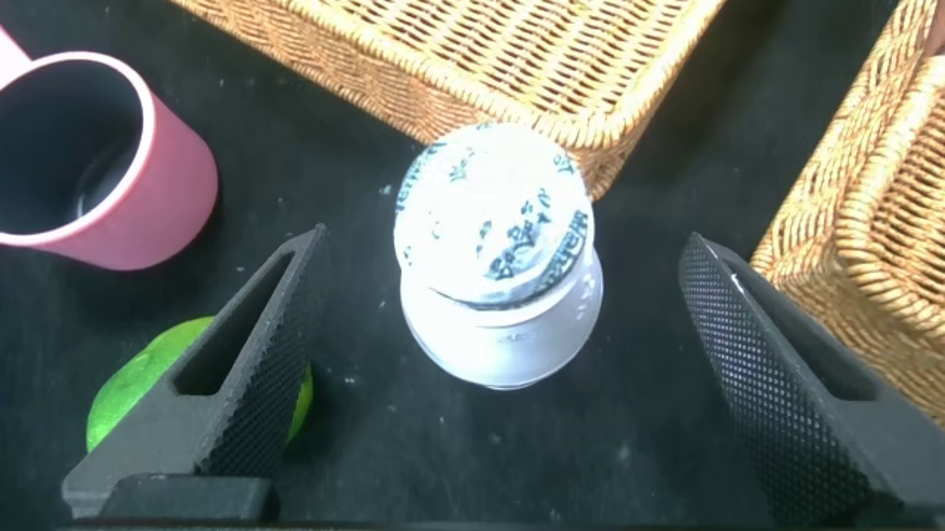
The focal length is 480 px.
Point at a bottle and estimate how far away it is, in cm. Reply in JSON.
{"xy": [493, 226], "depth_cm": 7.2}
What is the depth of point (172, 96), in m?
0.26
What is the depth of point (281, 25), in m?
0.22
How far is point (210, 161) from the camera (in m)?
0.24
